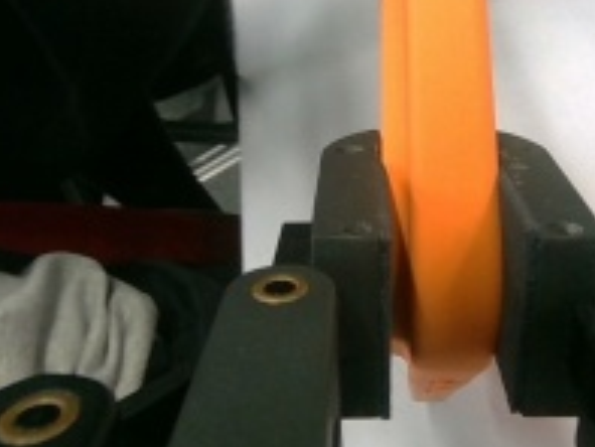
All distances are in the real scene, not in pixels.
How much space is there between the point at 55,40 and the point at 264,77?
124mm

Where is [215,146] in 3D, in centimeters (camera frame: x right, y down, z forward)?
(-16.9, -16.6, 143.9)

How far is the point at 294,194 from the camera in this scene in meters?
0.341

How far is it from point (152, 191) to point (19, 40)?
0.182 meters

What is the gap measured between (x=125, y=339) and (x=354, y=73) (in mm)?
188

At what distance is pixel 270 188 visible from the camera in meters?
0.354

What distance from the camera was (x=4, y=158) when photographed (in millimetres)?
381

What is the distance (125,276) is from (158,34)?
0.501 feet

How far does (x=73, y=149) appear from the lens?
39.4 cm

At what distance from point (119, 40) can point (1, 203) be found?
0.124 meters

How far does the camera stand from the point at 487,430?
220 millimetres

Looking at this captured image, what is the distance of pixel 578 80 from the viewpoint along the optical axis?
10.38 inches

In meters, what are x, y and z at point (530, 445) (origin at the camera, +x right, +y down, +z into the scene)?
(0.076, 0.073, 0.209)

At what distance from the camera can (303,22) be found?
41.1 cm

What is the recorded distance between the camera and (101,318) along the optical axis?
0.361 metres

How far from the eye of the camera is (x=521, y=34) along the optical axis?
0.295 m

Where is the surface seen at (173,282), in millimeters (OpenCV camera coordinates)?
(-72, 35, 404)
